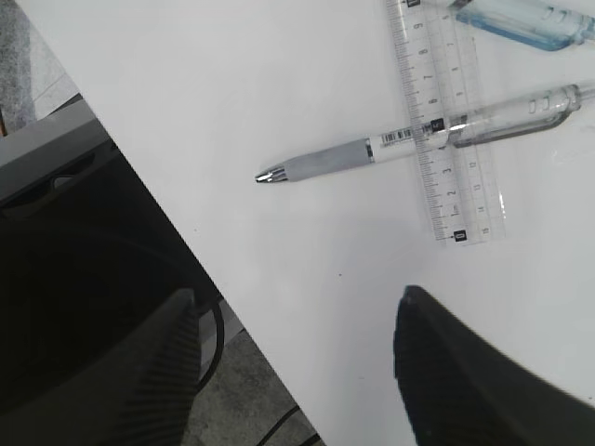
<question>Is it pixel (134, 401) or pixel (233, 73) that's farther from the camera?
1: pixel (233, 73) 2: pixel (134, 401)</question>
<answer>1</answer>
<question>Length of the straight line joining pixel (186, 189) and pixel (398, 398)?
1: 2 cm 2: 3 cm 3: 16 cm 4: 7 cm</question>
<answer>3</answer>
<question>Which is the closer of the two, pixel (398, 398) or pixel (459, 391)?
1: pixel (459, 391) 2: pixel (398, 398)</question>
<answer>1</answer>
